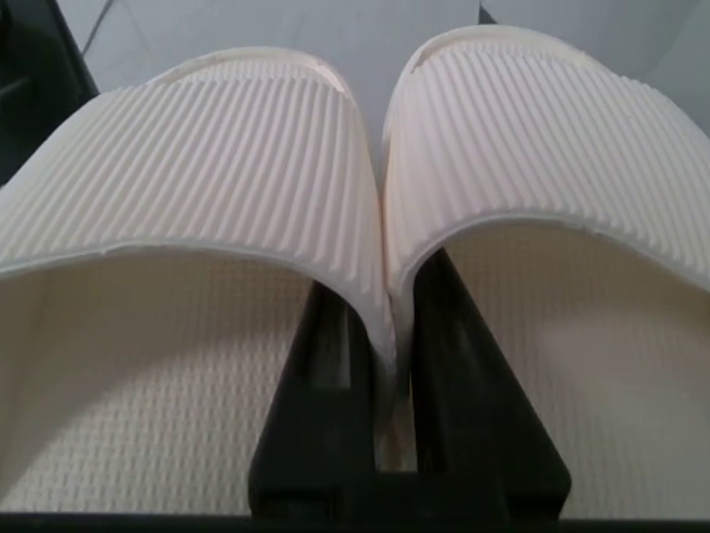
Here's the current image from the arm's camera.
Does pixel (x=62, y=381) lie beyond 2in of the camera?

Yes

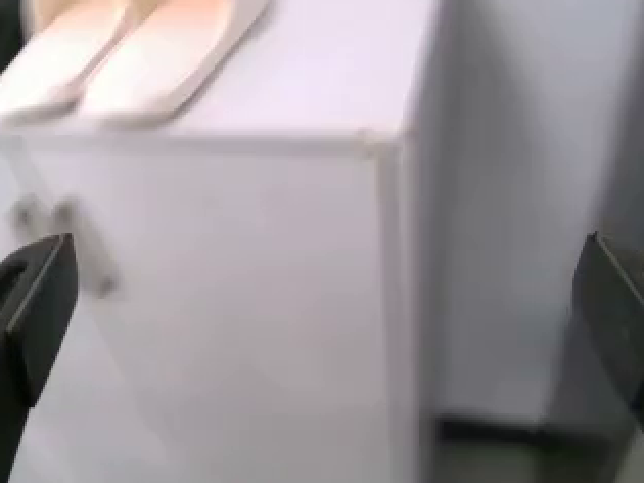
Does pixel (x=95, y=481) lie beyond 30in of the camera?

Yes

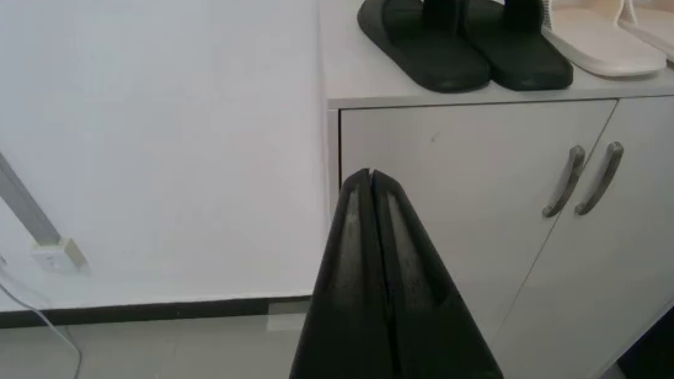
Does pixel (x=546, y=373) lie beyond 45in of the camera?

No

